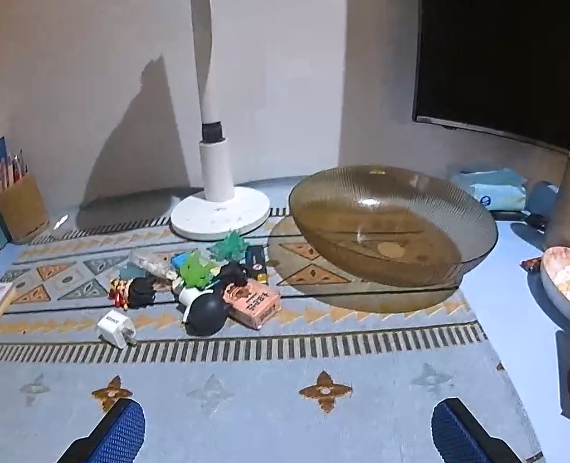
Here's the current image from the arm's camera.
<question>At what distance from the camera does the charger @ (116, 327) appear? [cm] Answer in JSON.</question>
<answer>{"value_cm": 31}</answer>
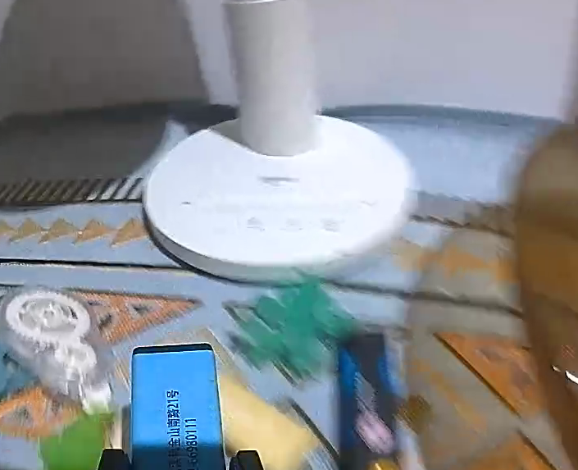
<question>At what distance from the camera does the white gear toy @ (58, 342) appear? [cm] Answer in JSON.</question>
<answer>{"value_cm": 20}</answer>
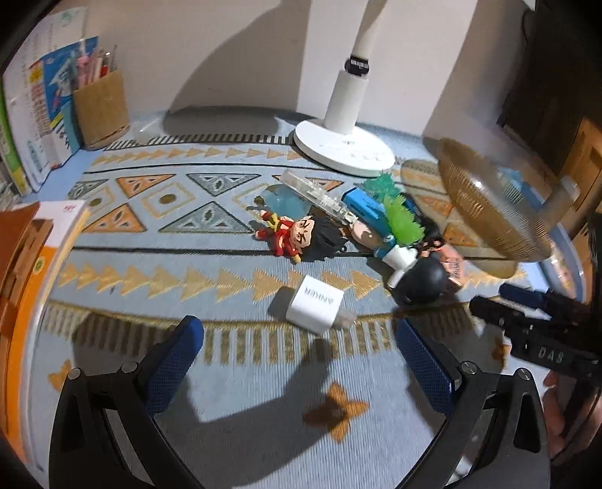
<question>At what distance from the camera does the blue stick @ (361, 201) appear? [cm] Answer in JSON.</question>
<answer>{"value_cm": 21}</answer>
